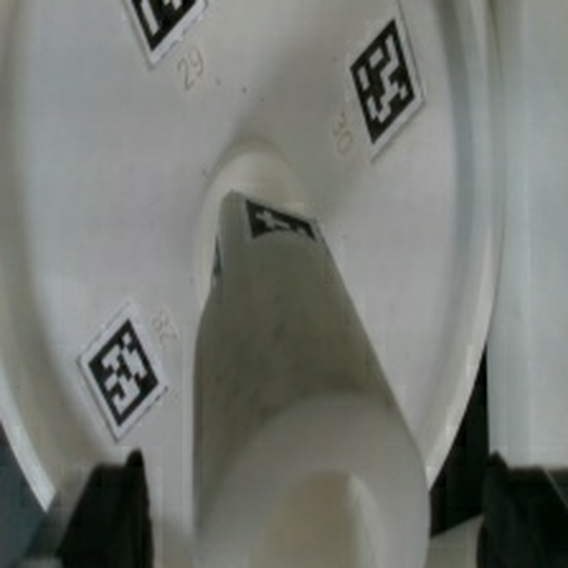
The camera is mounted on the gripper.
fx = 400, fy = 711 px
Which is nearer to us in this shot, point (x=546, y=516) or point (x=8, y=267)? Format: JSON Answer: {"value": "point (x=546, y=516)"}
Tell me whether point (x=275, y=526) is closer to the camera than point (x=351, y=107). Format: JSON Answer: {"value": true}
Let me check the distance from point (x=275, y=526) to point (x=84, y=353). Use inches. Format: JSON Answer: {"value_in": 4.9}
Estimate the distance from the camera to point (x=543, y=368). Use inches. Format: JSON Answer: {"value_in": 6.4}
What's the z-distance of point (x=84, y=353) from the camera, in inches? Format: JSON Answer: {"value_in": 6.3}
